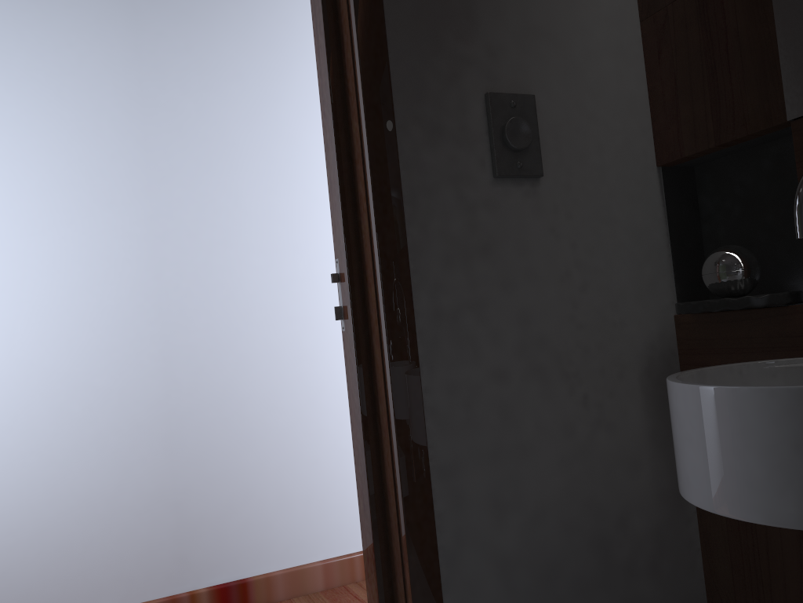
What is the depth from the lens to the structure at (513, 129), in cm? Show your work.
Opposite edges: (510, 93), (518, 178)
True size across the line of sight ≈ 16.4 cm
Apparent size = sqrt((518 - 510)^2 + (178 - 93)^2) = 85 px
Focal length ≈ 700 px
Depth = focal length * true size / apparent size = 700 * 16.4 / 85 = 135.1 cm
